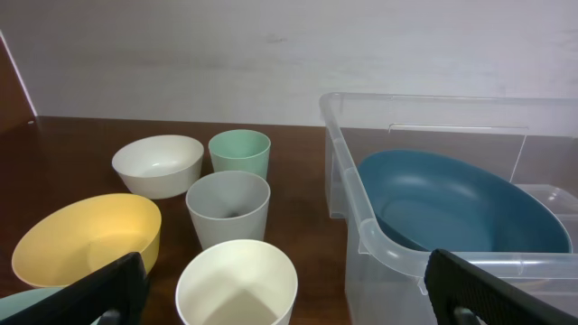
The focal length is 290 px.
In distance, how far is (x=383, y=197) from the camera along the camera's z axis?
1.182 ft

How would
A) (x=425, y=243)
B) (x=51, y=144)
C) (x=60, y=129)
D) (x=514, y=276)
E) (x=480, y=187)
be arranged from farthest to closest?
(x=60, y=129) → (x=51, y=144) → (x=480, y=187) → (x=425, y=243) → (x=514, y=276)

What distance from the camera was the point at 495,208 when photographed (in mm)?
342

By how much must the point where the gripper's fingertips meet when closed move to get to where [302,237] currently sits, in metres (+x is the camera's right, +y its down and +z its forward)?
(0.015, 0.054, 0.250)

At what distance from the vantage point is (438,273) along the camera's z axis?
89 mm

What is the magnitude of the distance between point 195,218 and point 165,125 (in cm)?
42.4

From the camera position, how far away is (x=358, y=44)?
55.3 centimetres

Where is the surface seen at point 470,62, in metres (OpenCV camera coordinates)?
(0.348, -0.195, 0.562)

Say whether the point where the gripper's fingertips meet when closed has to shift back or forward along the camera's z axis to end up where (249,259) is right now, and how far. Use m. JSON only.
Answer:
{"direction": "forward", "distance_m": 0.130}

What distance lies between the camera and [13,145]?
0.523m

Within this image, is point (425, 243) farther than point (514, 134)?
No

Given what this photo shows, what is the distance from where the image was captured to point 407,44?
0.550m

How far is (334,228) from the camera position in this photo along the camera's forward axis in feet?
1.182

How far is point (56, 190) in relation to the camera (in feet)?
1.361

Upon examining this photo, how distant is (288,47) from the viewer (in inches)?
22.06

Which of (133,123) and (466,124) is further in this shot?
(133,123)

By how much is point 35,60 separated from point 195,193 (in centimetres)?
57.9

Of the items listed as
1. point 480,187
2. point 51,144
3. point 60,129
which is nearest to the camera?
point 480,187

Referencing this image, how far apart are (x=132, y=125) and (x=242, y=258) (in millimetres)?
508

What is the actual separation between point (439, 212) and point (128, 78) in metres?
0.615

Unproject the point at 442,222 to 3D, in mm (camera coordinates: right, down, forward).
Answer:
(184, 71, 351)

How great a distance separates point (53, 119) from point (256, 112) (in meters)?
0.443

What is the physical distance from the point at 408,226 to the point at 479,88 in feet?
1.345

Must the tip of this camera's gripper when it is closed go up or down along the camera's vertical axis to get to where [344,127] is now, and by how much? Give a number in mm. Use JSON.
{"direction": "up", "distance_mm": 82}

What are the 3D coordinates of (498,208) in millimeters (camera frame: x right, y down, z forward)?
(244, 52, 339)

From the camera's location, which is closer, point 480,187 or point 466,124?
point 480,187

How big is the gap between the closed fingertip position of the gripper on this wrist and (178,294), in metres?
0.121
